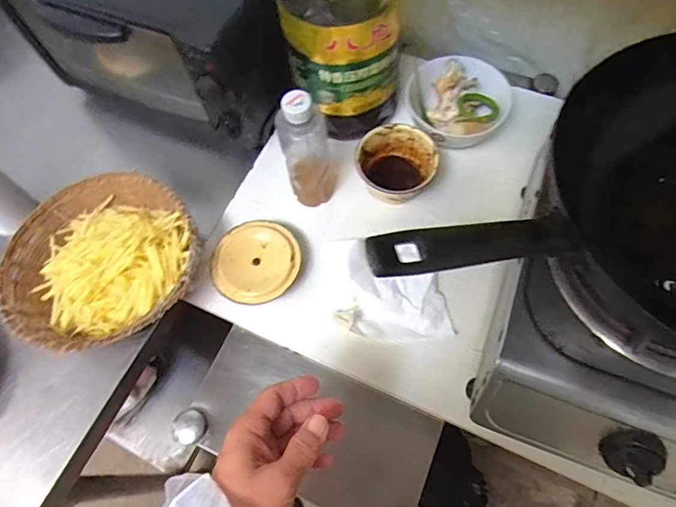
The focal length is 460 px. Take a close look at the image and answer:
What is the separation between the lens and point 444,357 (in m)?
0.554

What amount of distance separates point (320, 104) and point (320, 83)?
0.029m

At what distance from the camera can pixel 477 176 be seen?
2.175 ft

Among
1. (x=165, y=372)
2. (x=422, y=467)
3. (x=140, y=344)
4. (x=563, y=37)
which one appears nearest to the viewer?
(x=422, y=467)

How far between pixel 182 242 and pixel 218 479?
0.351 metres

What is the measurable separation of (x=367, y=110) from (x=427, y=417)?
1.325 feet

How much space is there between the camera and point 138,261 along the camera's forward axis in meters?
0.582

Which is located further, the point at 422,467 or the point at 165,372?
the point at 165,372

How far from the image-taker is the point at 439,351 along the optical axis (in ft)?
1.828

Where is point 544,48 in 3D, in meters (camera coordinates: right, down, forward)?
(0.312, -0.310, 0.700)

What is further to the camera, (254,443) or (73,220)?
(73,220)

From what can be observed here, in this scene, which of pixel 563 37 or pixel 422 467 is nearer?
pixel 422 467

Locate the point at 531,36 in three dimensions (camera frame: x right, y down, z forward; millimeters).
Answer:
(292, -327, 698)

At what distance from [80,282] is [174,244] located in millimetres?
119

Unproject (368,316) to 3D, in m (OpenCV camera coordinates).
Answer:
(0.038, 0.078, 0.575)

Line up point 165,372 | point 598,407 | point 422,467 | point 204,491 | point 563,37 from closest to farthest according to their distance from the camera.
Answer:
1. point 204,491
2. point 598,407
3. point 422,467
4. point 563,37
5. point 165,372

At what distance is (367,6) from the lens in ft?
1.592

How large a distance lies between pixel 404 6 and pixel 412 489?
26.72 inches

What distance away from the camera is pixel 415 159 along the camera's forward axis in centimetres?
64.3

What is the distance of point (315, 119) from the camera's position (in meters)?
0.511

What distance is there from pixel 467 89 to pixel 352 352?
39.5cm

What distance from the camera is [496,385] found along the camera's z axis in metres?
0.455

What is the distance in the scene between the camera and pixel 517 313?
1.511 ft
